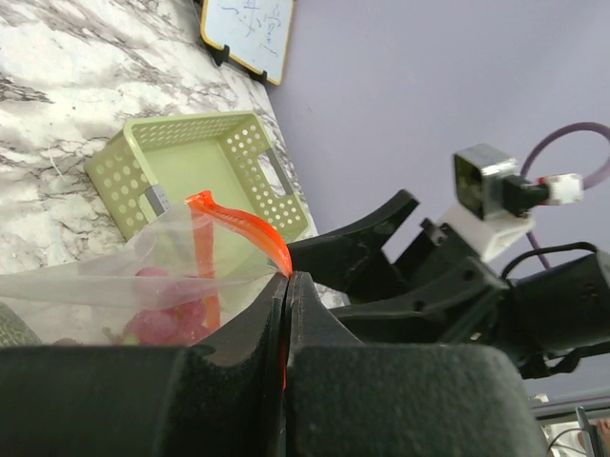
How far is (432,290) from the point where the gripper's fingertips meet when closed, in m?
0.100

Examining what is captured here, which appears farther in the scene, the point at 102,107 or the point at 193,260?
the point at 102,107

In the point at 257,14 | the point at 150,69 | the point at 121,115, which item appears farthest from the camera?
the point at 257,14

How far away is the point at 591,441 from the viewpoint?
0.621 meters

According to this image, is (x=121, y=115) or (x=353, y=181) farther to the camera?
(x=353, y=181)

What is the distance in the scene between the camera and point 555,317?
0.237 m

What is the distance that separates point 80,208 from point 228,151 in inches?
11.42

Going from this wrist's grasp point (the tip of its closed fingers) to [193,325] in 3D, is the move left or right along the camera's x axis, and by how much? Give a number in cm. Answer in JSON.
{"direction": "left", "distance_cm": 4.3}

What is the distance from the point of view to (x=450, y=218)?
0.865 feet

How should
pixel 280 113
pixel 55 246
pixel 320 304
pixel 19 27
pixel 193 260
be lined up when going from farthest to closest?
pixel 280 113, pixel 19 27, pixel 55 246, pixel 193 260, pixel 320 304

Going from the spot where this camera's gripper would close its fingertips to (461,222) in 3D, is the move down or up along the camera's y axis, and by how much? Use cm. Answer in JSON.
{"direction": "up", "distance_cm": 2.6}

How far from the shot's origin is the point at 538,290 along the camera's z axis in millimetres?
246

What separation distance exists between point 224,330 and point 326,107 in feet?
2.814

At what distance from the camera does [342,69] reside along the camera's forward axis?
0.861 metres

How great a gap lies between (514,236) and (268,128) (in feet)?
2.207

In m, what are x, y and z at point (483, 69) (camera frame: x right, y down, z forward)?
(0.353, -0.330, 0.746)

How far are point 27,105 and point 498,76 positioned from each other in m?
0.776

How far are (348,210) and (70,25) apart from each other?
607 mm

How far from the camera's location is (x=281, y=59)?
89.2 centimetres

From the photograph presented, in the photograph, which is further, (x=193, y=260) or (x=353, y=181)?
(x=353, y=181)

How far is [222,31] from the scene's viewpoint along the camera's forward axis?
69.0cm

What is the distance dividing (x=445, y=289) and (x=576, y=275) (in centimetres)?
9.2

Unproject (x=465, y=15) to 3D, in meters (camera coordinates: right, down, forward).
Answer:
(0.320, -0.444, 0.753)

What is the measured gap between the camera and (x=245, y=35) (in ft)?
2.458

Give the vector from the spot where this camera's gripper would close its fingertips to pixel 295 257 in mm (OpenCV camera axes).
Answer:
(-2, -1, 130)

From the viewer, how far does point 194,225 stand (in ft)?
0.557

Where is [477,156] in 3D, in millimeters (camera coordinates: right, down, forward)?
(109, -50, 239)
